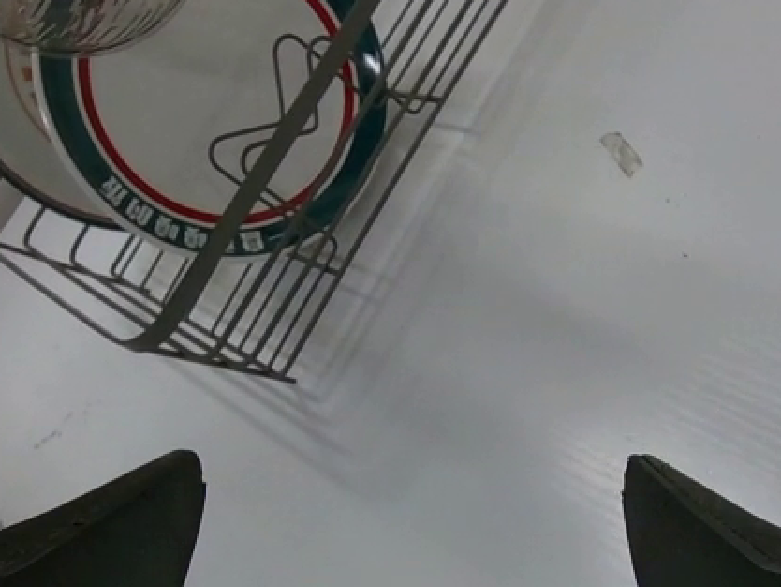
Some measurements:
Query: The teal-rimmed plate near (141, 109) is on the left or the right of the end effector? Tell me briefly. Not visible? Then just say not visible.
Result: Compared with the jaws, the teal-rimmed plate near (141, 109) is off to the left.
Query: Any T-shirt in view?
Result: Nope
